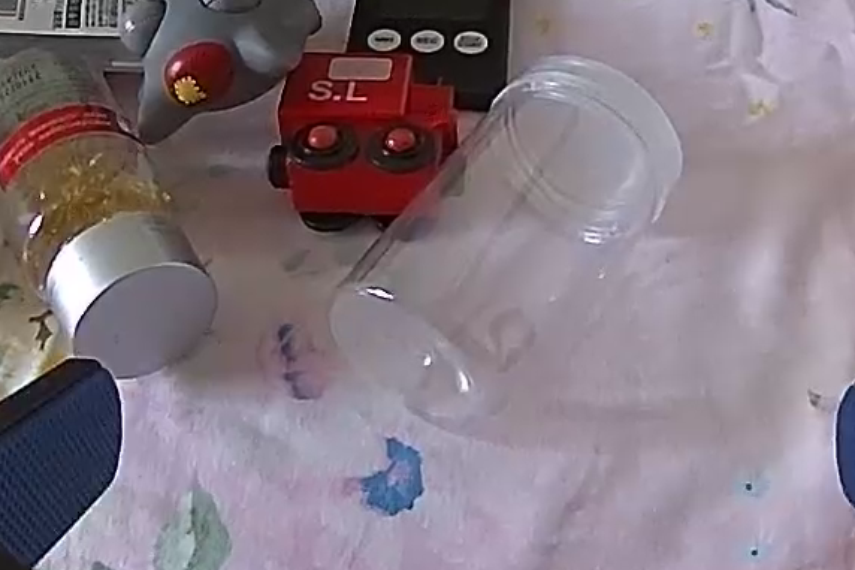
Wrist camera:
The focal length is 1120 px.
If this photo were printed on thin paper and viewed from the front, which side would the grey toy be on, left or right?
Left
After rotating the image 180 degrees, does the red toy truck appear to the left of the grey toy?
Yes
